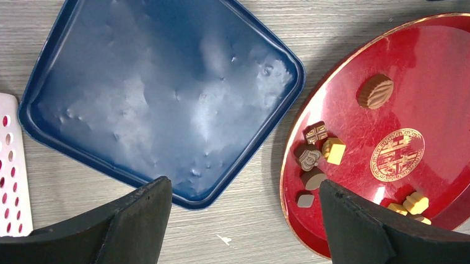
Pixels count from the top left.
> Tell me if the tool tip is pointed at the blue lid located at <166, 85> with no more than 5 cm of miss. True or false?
False
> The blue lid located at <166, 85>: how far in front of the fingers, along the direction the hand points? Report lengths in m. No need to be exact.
0.11 m
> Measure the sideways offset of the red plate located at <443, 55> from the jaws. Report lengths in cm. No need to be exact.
Right: 20 cm
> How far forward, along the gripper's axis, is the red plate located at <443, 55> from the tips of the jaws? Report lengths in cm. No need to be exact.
16 cm
